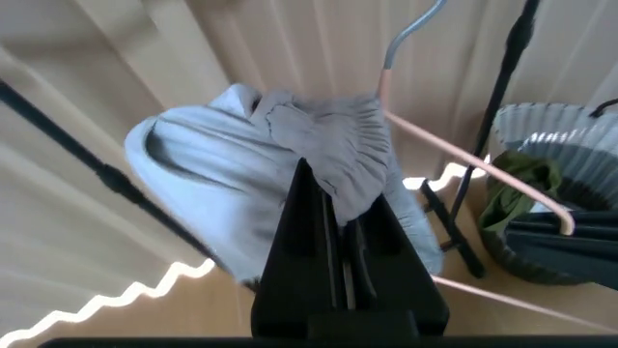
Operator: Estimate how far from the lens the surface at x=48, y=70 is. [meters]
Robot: 0.501
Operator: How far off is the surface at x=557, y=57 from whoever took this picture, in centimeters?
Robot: 84.9
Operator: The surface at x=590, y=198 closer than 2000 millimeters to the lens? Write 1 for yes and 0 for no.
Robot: 1
